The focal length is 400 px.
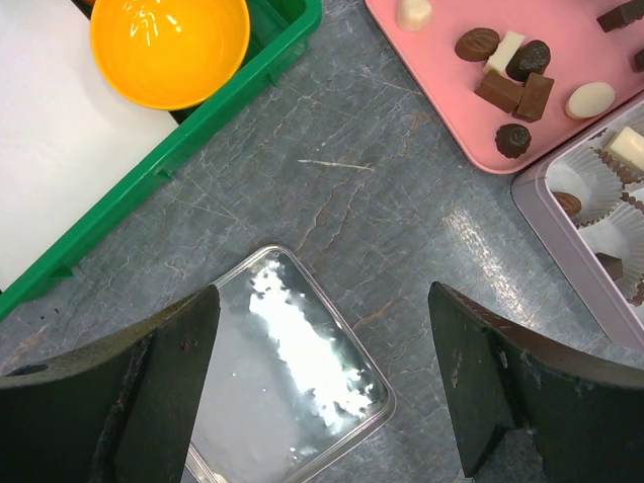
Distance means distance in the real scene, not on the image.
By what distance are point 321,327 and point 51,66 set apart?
1.099ft

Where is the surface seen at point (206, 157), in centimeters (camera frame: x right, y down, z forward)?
(-10.5, -7.6, 36.0)

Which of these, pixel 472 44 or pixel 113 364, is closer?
pixel 113 364

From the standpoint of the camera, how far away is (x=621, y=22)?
0.320m

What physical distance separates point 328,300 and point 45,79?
32.1 cm

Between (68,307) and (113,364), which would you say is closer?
(113,364)

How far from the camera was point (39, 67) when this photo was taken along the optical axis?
1.164 ft

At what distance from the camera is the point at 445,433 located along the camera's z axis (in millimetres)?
345

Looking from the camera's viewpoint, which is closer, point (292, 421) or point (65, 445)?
point (65, 445)

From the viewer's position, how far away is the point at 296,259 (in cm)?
35.2

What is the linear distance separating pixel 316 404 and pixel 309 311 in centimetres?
8.3

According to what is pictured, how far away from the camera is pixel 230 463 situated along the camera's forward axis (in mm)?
353

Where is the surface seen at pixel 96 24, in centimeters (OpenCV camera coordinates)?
(-17.7, -17.1, 31.2)

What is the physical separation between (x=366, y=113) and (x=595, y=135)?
0.604 feet

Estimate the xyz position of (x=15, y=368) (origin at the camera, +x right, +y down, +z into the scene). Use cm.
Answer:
(-28.4, 11.7, 36.7)

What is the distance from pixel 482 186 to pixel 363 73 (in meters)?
0.146

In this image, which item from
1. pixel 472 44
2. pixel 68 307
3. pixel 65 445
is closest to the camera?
pixel 65 445

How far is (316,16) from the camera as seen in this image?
29.3 centimetres

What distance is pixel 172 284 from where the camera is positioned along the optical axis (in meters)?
0.360

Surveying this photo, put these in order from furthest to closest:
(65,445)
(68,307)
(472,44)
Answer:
(68,307), (472,44), (65,445)

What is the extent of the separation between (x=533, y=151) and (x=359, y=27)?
187mm

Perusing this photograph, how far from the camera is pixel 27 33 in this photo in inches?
13.94

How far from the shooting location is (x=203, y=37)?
0.331 metres
